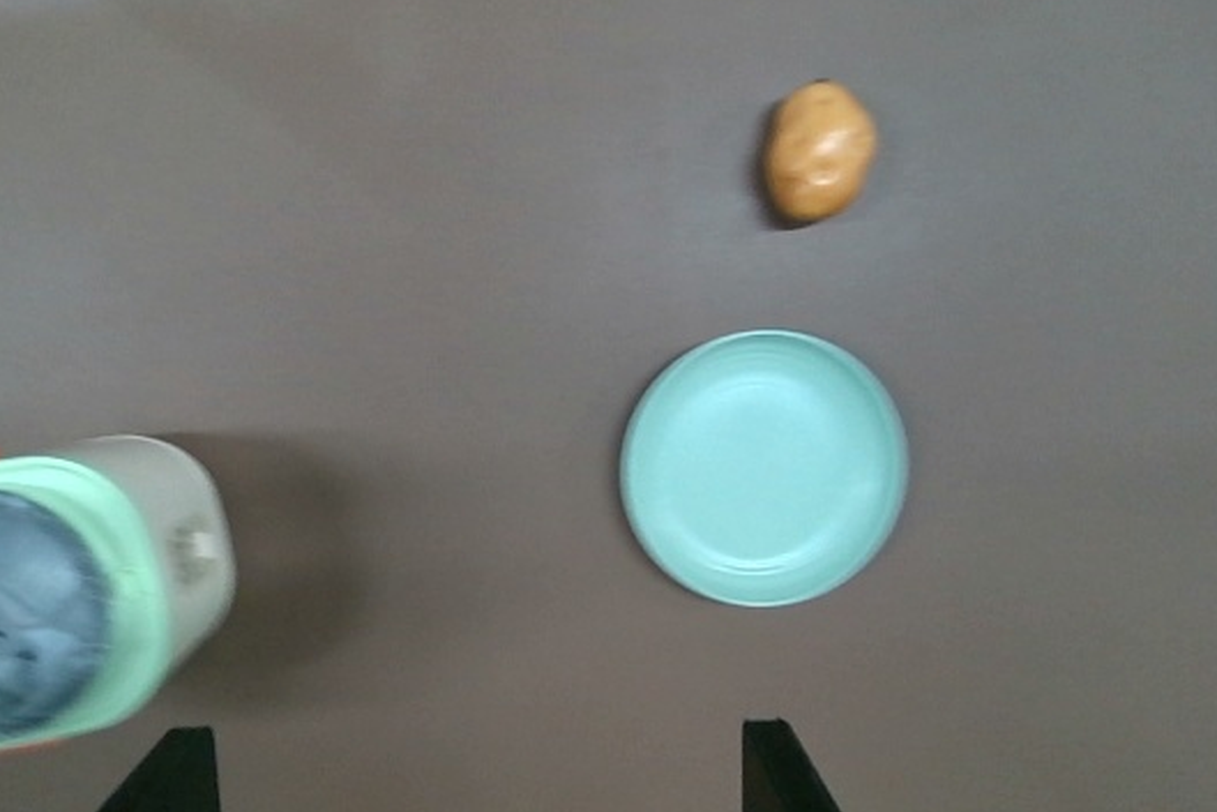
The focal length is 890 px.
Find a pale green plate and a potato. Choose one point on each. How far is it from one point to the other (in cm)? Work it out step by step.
Pale green plate: at (768, 446), depth ≈ 64.4 cm
Potato: at (824, 139), depth ≈ 58.1 cm
Offset across the image ≈ 20.5 cm
Depth offset = 64.4 − 58.1 = 6.3 cm
Total distance = √(offset across the image² + depth offset²) = √(20.5² + 6.3²) = 21.4 cm
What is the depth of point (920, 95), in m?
0.63
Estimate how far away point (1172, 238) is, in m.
0.64
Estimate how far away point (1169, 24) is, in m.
0.62
